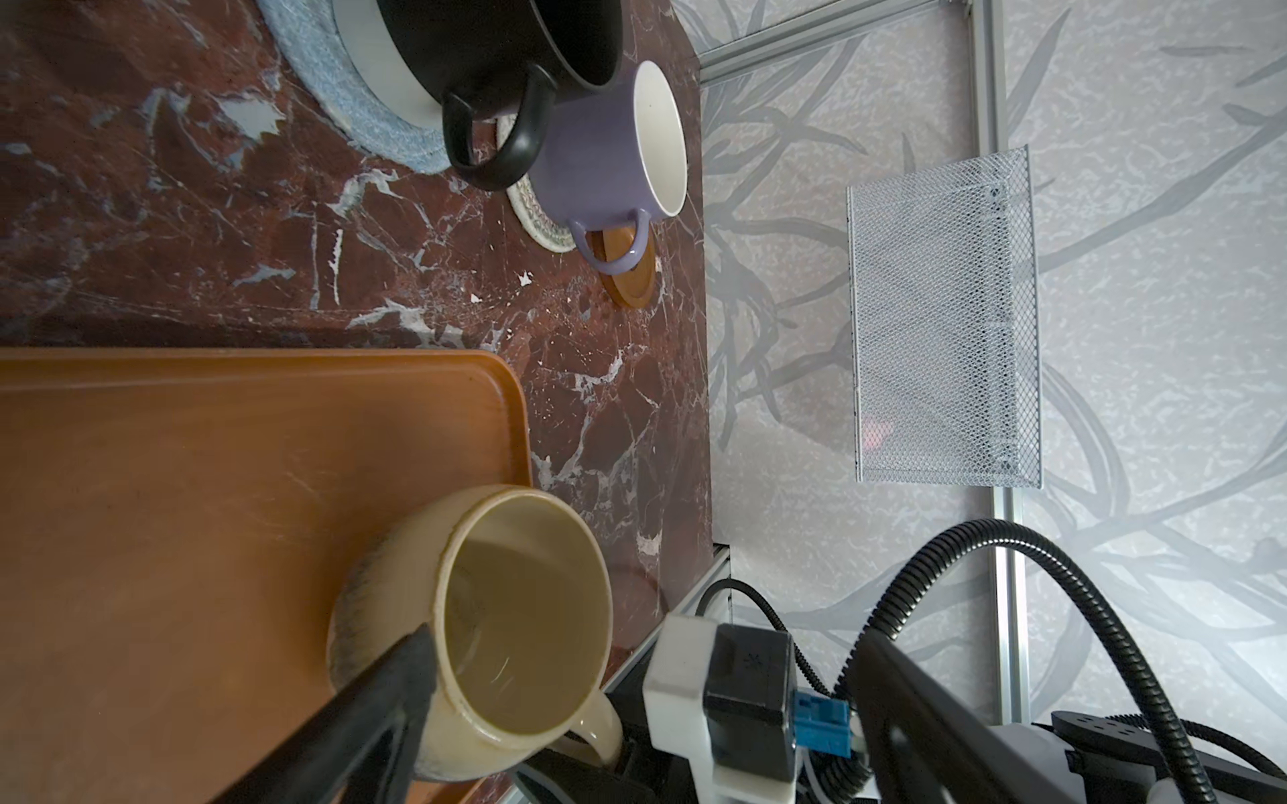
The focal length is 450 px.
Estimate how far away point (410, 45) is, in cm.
18.6
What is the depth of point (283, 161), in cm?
18.3
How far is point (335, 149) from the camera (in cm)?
20.2
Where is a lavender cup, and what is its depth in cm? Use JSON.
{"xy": [610, 169], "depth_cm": 28.1}
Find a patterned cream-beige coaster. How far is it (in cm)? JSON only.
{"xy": [547, 232], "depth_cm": 32.7}
